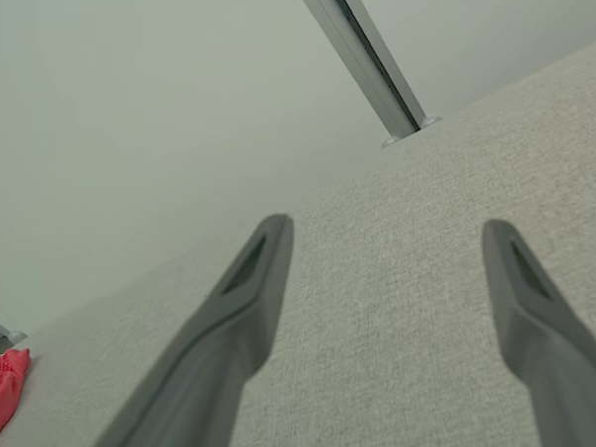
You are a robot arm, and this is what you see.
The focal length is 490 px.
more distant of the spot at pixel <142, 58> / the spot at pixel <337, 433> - the spot at pixel <142, 58>
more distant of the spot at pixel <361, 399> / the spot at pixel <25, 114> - the spot at pixel <25, 114>
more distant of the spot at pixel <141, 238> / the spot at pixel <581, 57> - the spot at pixel <141, 238>
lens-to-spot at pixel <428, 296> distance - 10 inches
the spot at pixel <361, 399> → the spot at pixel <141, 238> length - 31 inches
